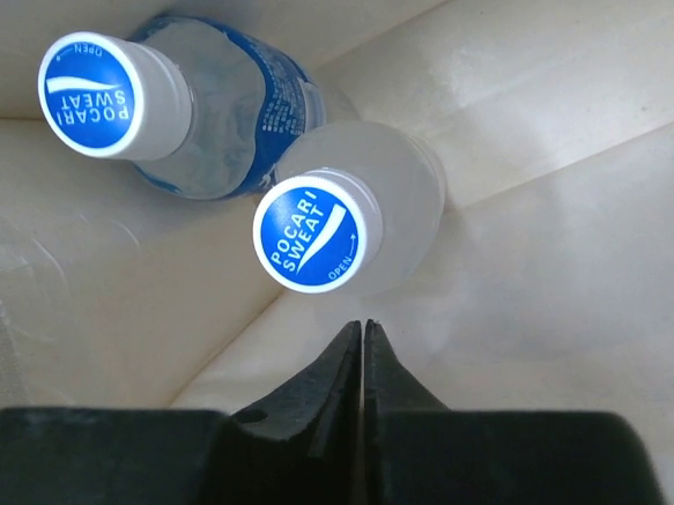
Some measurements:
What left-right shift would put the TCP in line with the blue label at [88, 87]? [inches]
2.6 inches to the left

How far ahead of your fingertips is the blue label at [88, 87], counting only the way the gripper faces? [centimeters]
2.6 centimeters

